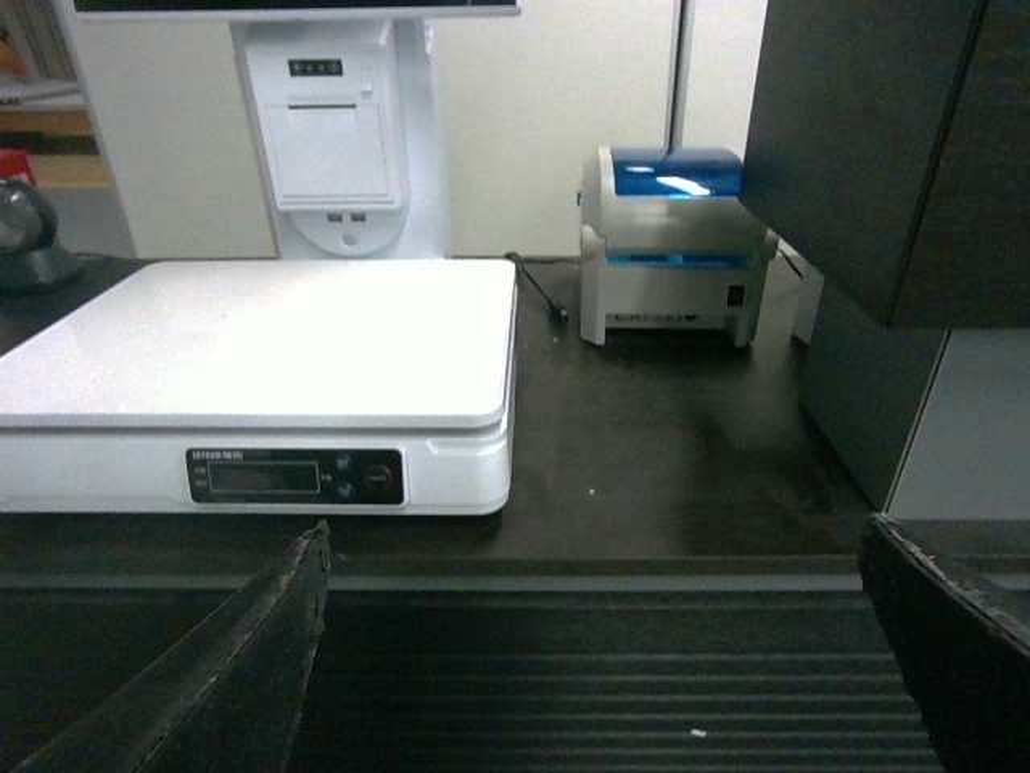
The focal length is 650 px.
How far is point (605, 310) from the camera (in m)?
0.644
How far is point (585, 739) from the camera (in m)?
0.479
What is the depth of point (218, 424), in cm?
38.0
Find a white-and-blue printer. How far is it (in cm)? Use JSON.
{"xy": [678, 256], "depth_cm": 62.0}
